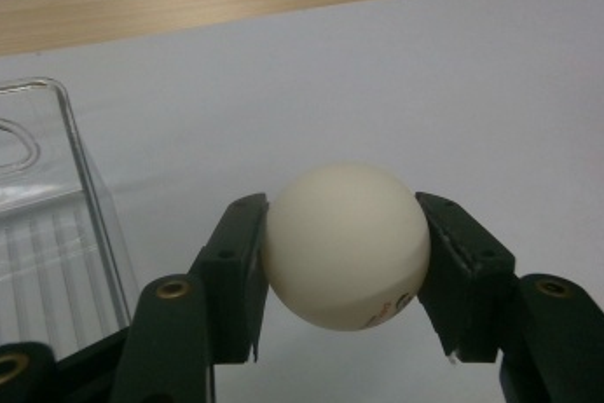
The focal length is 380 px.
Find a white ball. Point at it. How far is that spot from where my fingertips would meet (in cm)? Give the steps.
Where the fingertips would meet: at (336, 225), depth ≈ 11.4 cm
White ball: at (346, 243), depth ≈ 6.9 cm
Forward = object depth - fingertip depth = 6.9 - 11.4 = -4.5 cm
Right of the fingertips ≈ -0.2 cm
Down from the fingertips ≈ 0.0 cm
Straight-line distance = √(forward² + right² + down²) = √((-4.5)² + (-0.2)² + 0.0²) = 4.5 cm
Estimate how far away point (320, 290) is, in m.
0.07
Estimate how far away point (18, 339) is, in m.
0.16
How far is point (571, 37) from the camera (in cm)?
36.9
